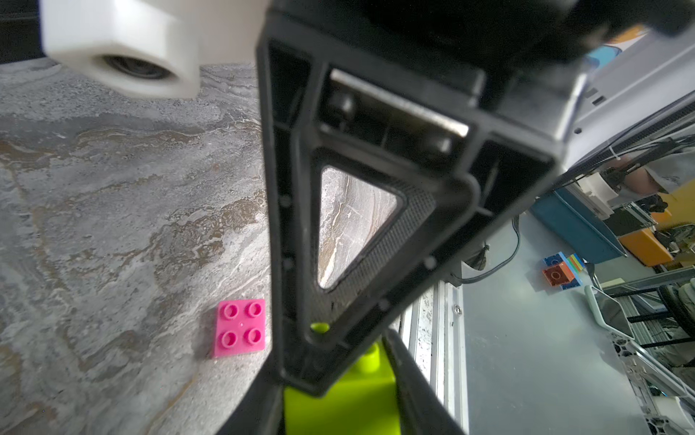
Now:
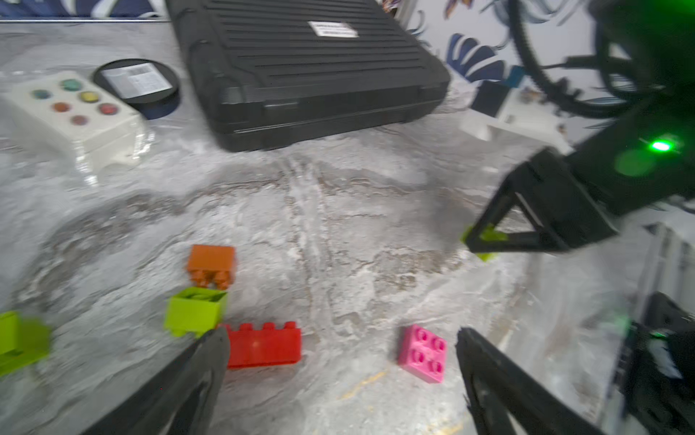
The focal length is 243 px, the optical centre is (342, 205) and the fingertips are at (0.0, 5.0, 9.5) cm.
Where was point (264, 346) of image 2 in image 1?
out of view
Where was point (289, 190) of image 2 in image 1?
out of view
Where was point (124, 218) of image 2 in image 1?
out of view
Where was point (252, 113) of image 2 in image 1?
out of view
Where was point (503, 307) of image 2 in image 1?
[326, 230]
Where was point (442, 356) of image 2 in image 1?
[259, 320]
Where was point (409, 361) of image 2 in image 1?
[218, 350]
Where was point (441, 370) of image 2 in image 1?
[260, 336]
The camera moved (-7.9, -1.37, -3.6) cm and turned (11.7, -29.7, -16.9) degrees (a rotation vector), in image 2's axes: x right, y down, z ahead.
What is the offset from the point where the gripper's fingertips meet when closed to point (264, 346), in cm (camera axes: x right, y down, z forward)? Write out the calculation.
Match in image 1: out of view, so can't triangulate
Depth by eye ≈ 16.8 cm
Right of the camera ≈ -5.4 cm
Down from the camera ≈ 9.1 cm
Offset = (right, down, depth) − fingertips = (-5.4, 9.1, 16.8) − (0.0, 5.0, 9.5) = (-5.4, 4.1, 7.3) cm
Between the fingers? no
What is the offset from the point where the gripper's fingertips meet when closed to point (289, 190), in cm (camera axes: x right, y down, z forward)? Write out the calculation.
Match in image 1: out of view, so can't triangulate
Depth by eye ≈ 28.0 cm
Right of the camera = (x − centre x) × depth ÷ focal length = (289 − 342) × 28.0 ÷ 243 = -6.1 cm
Down from the camera = (y − centre y) × depth ÷ focal length = (190 − 205) × 28.0 ÷ 243 = -1.7 cm
Offset = (right, down, depth) − fingertips = (-6.1, -1.7, 28.0) − (0.0, 5.0, 9.5) = (-6.1, -6.7, 18.5) cm
Between the fingers? no
